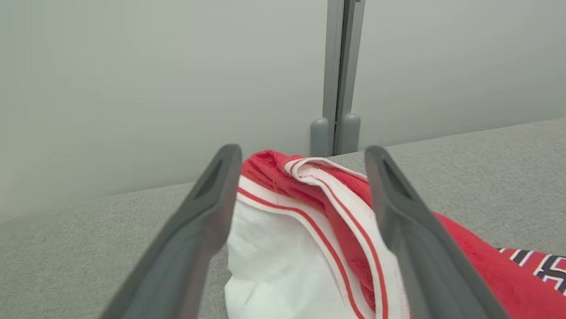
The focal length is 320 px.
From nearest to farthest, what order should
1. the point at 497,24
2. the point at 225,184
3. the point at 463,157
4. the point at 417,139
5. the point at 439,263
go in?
the point at 439,263, the point at 225,184, the point at 463,157, the point at 497,24, the point at 417,139

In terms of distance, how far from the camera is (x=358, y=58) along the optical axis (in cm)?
57.7

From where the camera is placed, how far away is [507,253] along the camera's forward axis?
0.251m

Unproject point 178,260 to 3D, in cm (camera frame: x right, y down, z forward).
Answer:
(-2.1, 2.0, 6.9)

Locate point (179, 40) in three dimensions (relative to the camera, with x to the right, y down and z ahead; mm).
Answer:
(-163, -188, 508)

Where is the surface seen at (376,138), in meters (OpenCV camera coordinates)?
(0.208, -0.048, 0.705)

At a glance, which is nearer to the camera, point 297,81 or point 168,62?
point 168,62

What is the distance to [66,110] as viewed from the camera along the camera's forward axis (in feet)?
1.817

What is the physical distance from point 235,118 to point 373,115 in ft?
0.937

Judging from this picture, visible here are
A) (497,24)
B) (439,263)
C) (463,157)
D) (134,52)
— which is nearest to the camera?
(439,263)

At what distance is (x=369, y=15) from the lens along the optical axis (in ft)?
1.724

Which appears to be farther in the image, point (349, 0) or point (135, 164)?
point (135, 164)

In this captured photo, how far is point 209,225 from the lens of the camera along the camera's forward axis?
0.078 m

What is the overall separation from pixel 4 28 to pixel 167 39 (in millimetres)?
219

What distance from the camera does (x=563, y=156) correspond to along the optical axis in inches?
13.75

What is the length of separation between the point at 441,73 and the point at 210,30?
1.493 ft

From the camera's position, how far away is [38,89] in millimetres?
524

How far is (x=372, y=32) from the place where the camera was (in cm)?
54.6

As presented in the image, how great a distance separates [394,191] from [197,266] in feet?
0.167

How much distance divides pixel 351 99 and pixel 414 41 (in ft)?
0.535

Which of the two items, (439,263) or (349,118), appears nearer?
(439,263)

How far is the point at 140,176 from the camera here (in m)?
0.668

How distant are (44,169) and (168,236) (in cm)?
68.5
